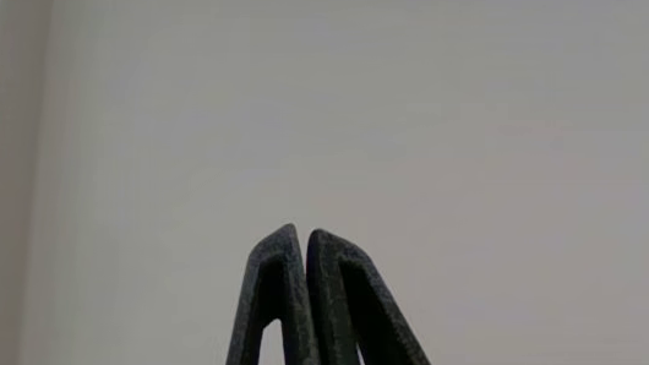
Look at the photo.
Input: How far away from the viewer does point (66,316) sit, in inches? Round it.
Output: 10
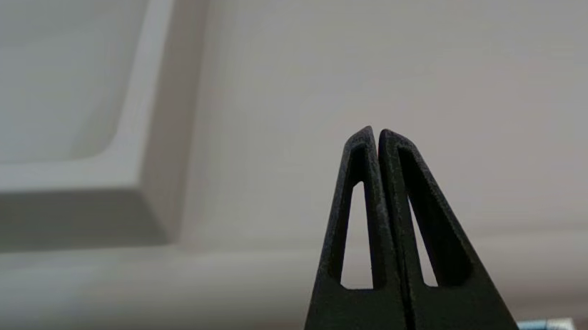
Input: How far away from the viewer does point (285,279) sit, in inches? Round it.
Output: 9
